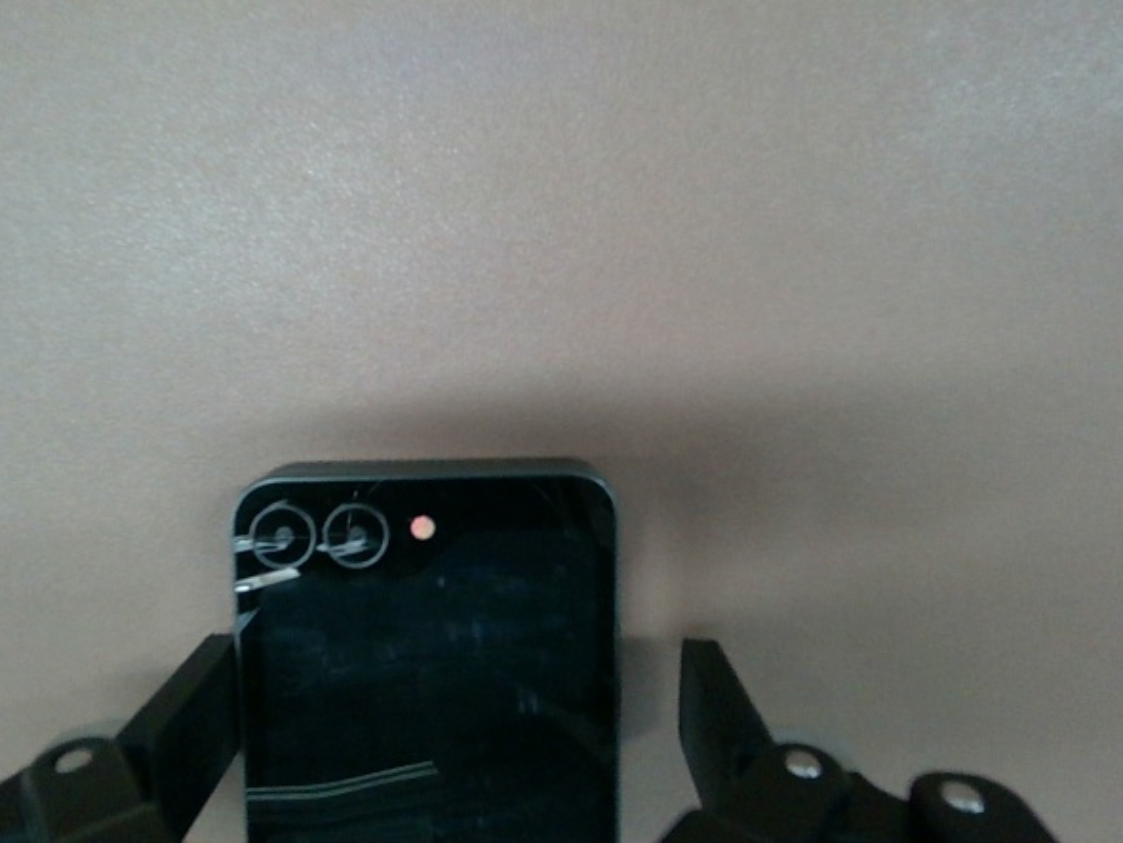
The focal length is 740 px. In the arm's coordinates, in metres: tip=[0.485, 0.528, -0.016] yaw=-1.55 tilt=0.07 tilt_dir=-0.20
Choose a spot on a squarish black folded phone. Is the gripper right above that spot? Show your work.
Squarish black folded phone: at (429, 587)
Spot straight below the gripper: (470, 657)
Error right in the picture ≈ -0.005 m
Error up in the picture ≈ 0.026 m
Picture right, in the arm's axes = (cos(yaw), sin(yaw)) = (cos(-1.55), sin(-1.55)) = (0.021, -1.000)
Picture up, in the arm's axes = (-sin(yaw), cos(yaw)) = (1.000, 0.021)
Move = error right × picture right + error up × picture up = -0.005 × (0.021, -1.000) + 0.026 × (1.000, 0.021) = (0.026, 0.006) m
Target = tip + move = (0.485, 0.528) + (0.026, 0.006) = (0.511, 0.534) m
Length of the move = √(0.026² + 0.006²) = 0.027 m
Lined up (within 0.02 m)? 0.027 ≥ 0.02, so no
